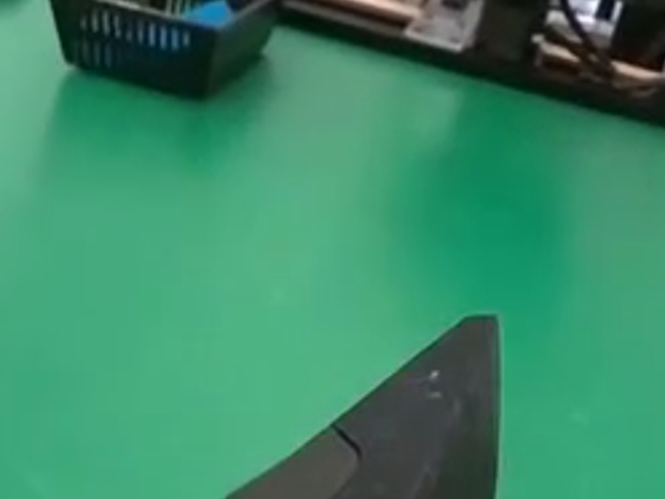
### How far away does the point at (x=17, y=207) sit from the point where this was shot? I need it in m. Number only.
0.428

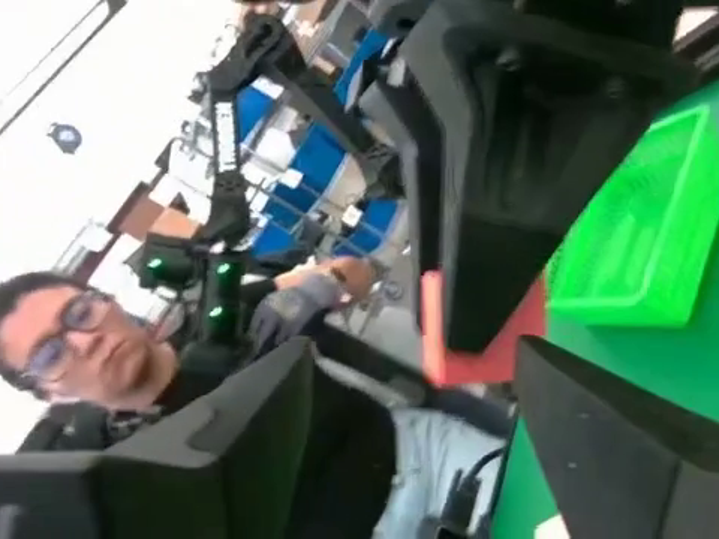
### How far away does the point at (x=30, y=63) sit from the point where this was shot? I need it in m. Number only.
2.475

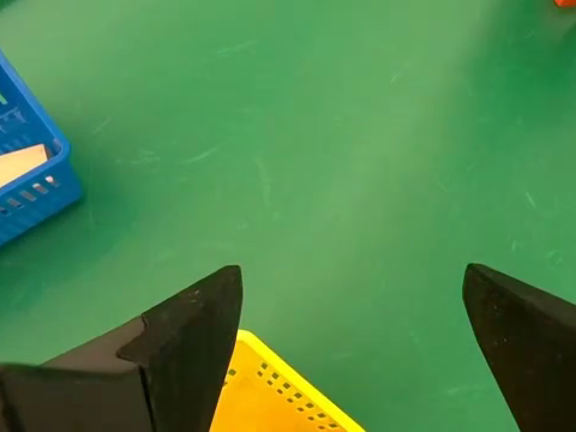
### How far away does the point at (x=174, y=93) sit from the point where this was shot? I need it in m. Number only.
0.296

